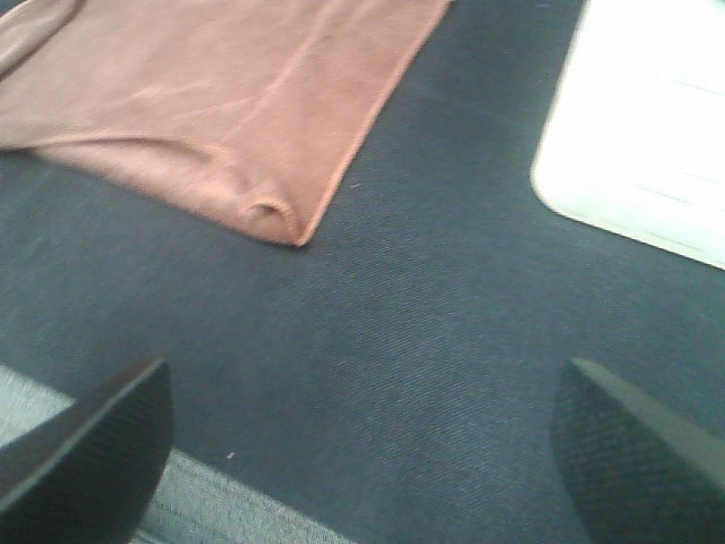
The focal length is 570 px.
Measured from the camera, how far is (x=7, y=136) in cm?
41.0

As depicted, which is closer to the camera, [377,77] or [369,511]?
[369,511]

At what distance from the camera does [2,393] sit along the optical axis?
1.083ft

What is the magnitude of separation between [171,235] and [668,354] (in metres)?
0.32

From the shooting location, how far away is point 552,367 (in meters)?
0.33

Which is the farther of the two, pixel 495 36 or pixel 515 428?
pixel 495 36

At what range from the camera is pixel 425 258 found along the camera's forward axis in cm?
36.2

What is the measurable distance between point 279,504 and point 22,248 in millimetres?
238

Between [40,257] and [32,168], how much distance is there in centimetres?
7.5

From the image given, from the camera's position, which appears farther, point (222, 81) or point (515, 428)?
point (222, 81)

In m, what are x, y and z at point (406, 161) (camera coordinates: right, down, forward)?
(0.030, -0.063, 0.395)

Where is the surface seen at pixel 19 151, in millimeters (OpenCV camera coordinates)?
(-248, -73, 414)

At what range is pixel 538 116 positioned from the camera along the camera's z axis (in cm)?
41.6

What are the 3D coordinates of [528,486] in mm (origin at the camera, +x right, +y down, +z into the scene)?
(88, 125, 304)

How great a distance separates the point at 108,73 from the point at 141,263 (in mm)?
169

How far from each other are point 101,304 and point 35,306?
0.131 ft

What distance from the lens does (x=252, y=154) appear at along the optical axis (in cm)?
40.3

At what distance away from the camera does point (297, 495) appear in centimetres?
30.3

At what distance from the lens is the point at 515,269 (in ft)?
1.18

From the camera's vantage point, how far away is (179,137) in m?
0.41

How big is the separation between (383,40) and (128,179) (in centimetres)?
22.4
